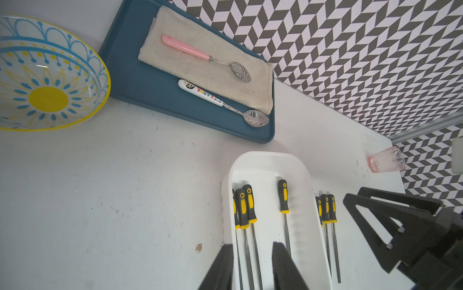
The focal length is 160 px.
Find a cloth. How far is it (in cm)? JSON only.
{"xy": [213, 76], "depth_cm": 34.2}
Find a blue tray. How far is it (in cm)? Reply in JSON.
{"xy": [142, 85], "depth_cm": 27.9}
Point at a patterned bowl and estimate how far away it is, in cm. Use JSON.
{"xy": [55, 81], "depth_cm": 22.1}
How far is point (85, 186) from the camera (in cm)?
20.9
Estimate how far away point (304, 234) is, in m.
0.304
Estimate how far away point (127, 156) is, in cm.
24.0
